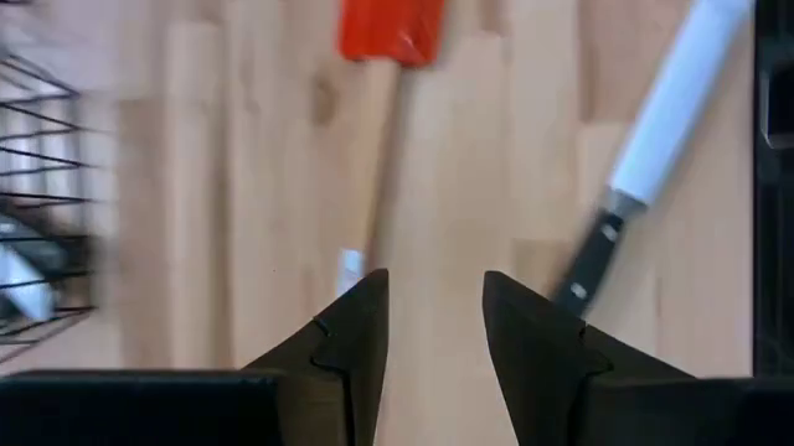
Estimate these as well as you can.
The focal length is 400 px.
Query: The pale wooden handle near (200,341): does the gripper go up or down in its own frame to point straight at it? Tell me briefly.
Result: You'd move down.
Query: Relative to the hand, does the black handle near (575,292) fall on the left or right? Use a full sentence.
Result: Relative to the gripper, the black handle near (575,292) is on the right.
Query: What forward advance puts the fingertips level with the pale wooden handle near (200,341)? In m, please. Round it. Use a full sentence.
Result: Ignoring sideways offset, the pale wooden handle near (200,341) is ahead of the fingertips along the approach axis by 0.13 m.
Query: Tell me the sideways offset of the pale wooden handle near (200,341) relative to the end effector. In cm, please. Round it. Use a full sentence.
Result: The off-center distance of the pale wooden handle near (200,341) from the gripper centerline is 15 cm left.
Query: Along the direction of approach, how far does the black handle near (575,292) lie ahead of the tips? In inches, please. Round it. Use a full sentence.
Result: The along-axis distance from the fingertips to the black handle near (575,292) works out to 4 in.
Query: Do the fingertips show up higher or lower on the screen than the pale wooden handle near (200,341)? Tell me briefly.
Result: In the 2D image, the fingertips appear higher than the pale wooden handle near (200,341).
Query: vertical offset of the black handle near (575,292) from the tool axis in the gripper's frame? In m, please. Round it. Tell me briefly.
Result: Go 0.06 m down.
